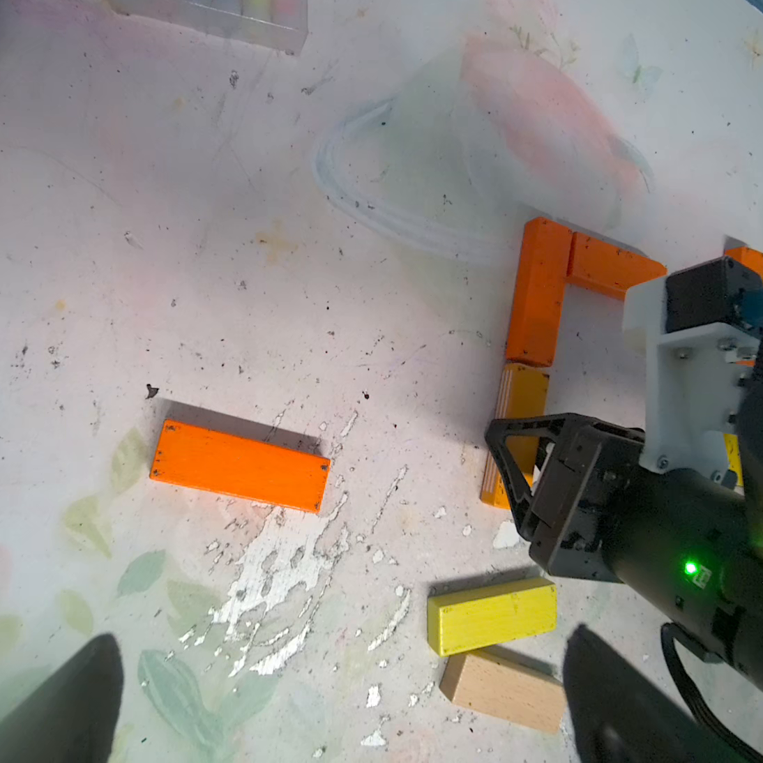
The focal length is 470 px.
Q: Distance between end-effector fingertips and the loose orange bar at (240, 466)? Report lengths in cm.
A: 15.5 centimeters
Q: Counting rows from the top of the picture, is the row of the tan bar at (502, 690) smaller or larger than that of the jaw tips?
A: larger
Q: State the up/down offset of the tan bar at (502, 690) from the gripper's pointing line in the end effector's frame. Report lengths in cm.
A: down 20.9 centimeters
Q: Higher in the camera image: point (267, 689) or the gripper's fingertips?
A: the gripper's fingertips
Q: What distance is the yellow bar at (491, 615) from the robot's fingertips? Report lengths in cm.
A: 23.5 centimeters
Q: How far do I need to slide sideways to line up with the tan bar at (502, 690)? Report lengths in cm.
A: right 10.1 centimeters
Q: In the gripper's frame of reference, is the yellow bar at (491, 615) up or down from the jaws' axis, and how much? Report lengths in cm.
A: down 16.9 centimeters
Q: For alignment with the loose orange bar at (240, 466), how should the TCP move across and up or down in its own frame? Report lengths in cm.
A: left 5.2 centimeters / down 6.1 centimeters
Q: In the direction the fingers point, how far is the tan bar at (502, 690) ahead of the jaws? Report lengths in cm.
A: 11.6 centimeters
